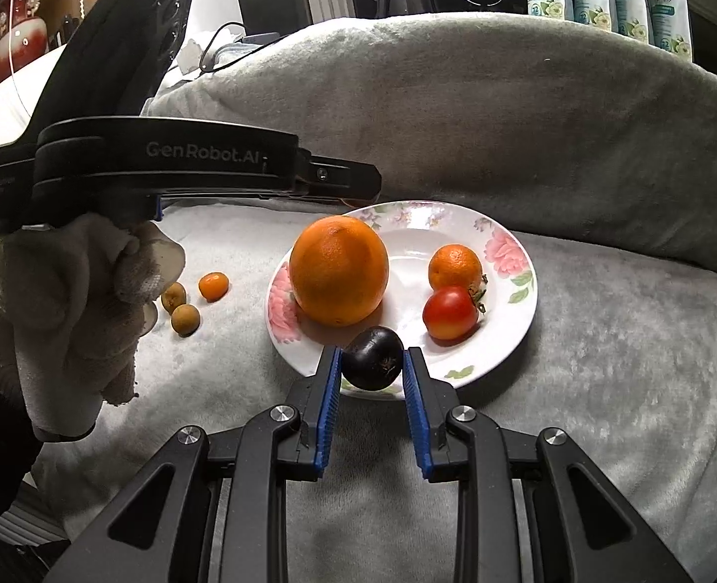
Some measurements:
3D dist pixel (481, 34) to the red tomato near (450, 313): 202 millimeters
closer one (the large orange, pixel (551, 474)): Pixel (551, 474)
dark plum (x, y): (372, 358)
distance camera to pixel (353, 83): 212 millimeters
camera depth of pixel (522, 82): 162 millimeters
measured depth of the small orange kumquat near (213, 285): 253 millimeters
